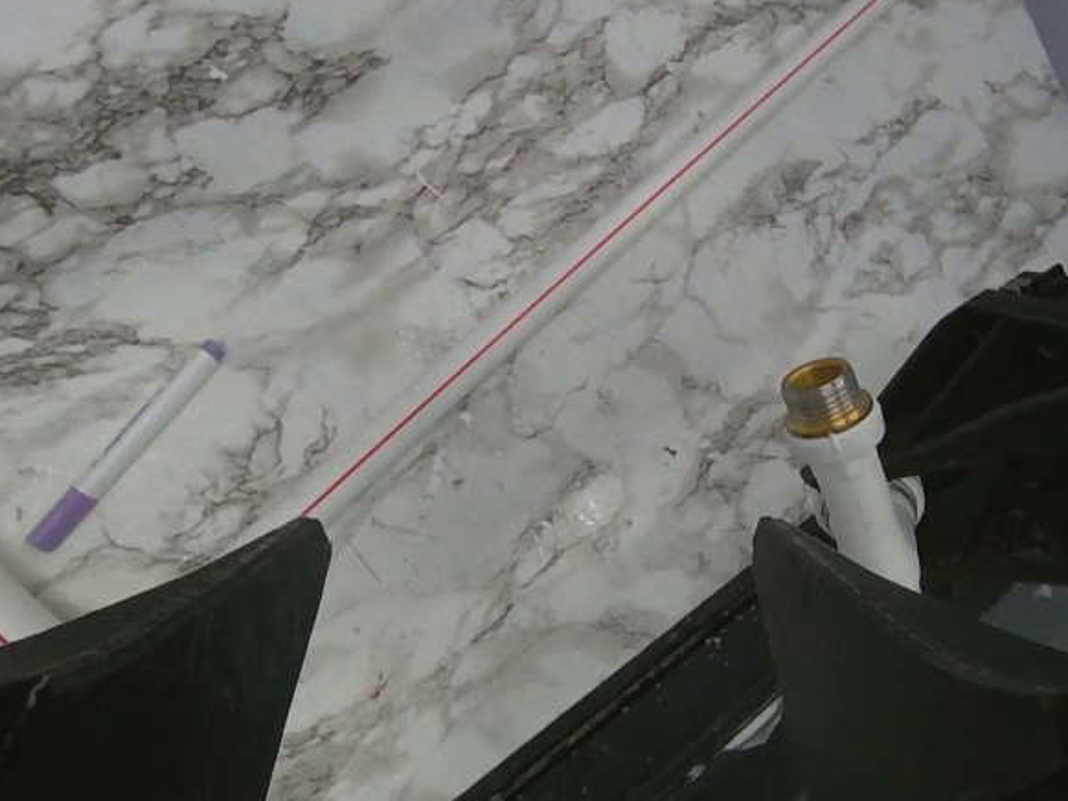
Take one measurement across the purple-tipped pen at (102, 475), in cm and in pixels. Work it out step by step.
Actual span ≈ 12.7 cm
Endpoints: (36, 549), (223, 342)
Apparent span = √((223 - 36)² + (549 - 342)²) = 279 px
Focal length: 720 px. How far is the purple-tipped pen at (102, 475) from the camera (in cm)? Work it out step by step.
Depth = focal length × actual span / apparent span = 720 × 12.7 / 279 = 32.8 cm
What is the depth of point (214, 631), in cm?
10.2
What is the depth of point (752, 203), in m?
0.50
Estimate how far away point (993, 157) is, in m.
0.59
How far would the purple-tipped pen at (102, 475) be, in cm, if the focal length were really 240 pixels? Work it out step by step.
Depth = focal length × actual span / apparent span = 240 × 12.7 / 279 = 10.9 cm
